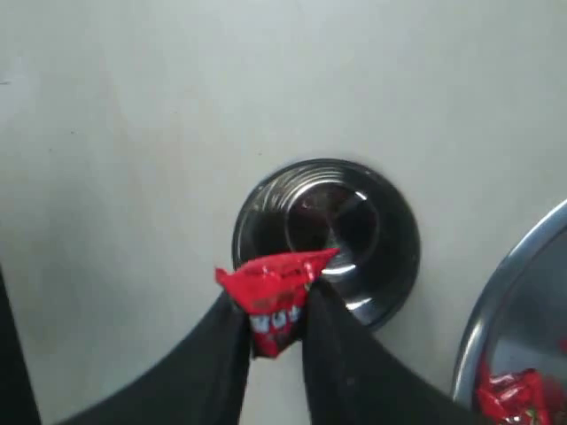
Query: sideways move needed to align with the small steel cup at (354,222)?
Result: right 3.8 centimeters
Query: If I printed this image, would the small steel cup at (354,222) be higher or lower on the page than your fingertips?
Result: higher
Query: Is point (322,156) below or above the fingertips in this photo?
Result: above
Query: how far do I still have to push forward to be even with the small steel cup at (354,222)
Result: 10.1 centimeters
